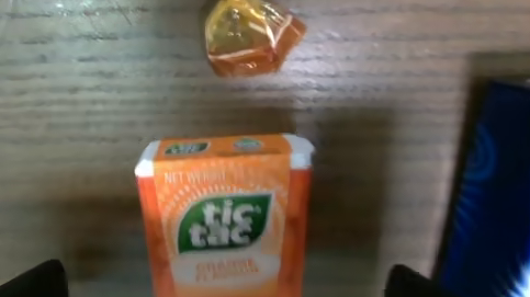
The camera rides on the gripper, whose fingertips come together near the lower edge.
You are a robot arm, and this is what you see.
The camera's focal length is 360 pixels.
The arm's lateral step to align the jaws with the blue packet at column 522, row 208 is seven centimetres to the right.
The gripper-frame move from the fingertips to the gold wrapped candy at column 248, row 31 is one centimetre to the right, six centimetres up and one centimetre forward.
